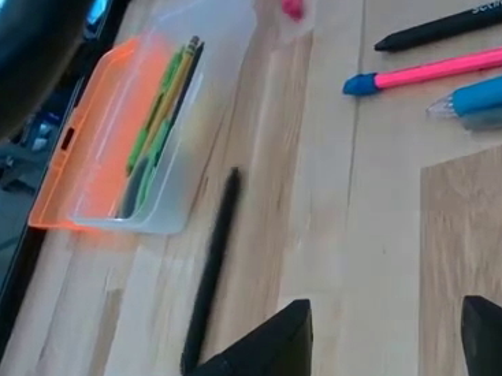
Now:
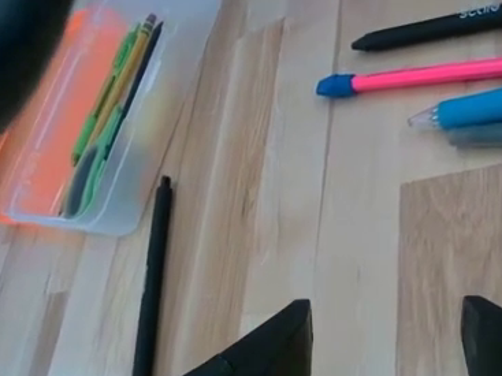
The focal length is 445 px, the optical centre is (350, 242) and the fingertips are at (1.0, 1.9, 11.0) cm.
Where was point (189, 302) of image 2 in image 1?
[231, 293]
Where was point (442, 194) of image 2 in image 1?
[459, 175]
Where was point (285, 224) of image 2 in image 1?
[316, 213]
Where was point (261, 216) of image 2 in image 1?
[295, 207]
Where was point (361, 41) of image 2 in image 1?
[383, 43]
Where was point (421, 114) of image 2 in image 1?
[438, 103]
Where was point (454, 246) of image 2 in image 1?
[471, 221]
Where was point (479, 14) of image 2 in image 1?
[490, 8]
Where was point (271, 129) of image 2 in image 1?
[303, 128]
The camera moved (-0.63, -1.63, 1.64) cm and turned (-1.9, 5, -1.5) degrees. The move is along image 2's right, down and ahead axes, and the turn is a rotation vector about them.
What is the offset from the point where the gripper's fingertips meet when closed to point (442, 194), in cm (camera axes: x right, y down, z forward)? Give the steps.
In image 1: (459, 175)
Lens distortion: small
Without the rotation = (459, 175) rotated by (1.9, -5, 1.5) degrees = (421, 163)
Disparity in y = 163 − 194 = -31 px
Pixels from centre = 163 − 242 = -79 px
Depth = (focal length × move down − pixels from centre × move ahead) / disparity = (445 × (-1.63) − (-79) × 1.64) / (-31) = (-725.35 − (-129.56)) / (-31) = -595.79 / (-31) = 19.2 cm
Right of the camera = (x − centre x) × depth / focal length = (442 − 350) × 19.2 / 445 = 4.0 cm
Down from the camera = (y − centre y) × depth / focal length = (194 − 242) × 19.2 / 445 = -2.1 cm
Offset = (right, down, depth) − fingertips = (4.0, -2.1, 19.2) − (1.0, 1.9, 11.0) = (3.0, -4.0, 8.2) cm
Would closing now pinch that exact spot? no
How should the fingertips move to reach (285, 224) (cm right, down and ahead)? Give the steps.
In image 1: (316, 213)
Lens distortion: small
Without the rotation = (316, 213) rotated by (1.9, -5, 1.5) degrees = (277, 196)
Disparity in y = 196 − 224 = -28 px
Pixels from centre = 196 − 242 = -46 px
Depth = (focal length × move down − pixels from centre × move ahead) / disparity = (445 × (-1.63) − (-46) × 1.64) / (-28) = (-725.35 − (-75.44)) / (-28) = -649.91 / (-28) = 23.2 cm
Right of the camera = (x − centre x) × depth / focal length = (285 − 350) × 23.2 / 445 = -3.4 cm
Down from the camera = (y − centre y) × depth / focal length = (224 − 242) × 23.2 / 445 = -0.9 cm
Offset = (right, down, depth) − fingertips = (-3.4, -0.9, 23.2) − (1.0, 1.9, 11.0) = (-4.4, -2.8, 12.2) cm
Would closing now pinch that exact spot? no
